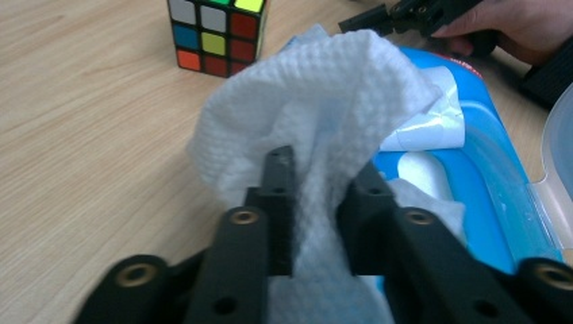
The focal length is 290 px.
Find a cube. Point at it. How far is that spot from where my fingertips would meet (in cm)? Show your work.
Where the fingertips would meet: at (311, 181), depth ~ 11.4 cm
Cube: at (218, 26), depth ~ 17.8 cm
Ahead = object depth - fingertip depth = 17.8 - 11.4 = 6.4 cm
Right of the fingertips ~ -5.1 cm
Down from the fingertips ~ -9.0 cm
Distance = sqrt(ahead**2 + right**2 + down**2) = sqrt(6.4**2 + (-5.1)**2 + (-9.0)**2) = 12.2 cm
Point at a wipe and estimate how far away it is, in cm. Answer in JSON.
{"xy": [323, 97], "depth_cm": 9.0}
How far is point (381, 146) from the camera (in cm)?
12.9
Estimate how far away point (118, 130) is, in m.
0.180
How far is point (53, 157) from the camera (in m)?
0.165
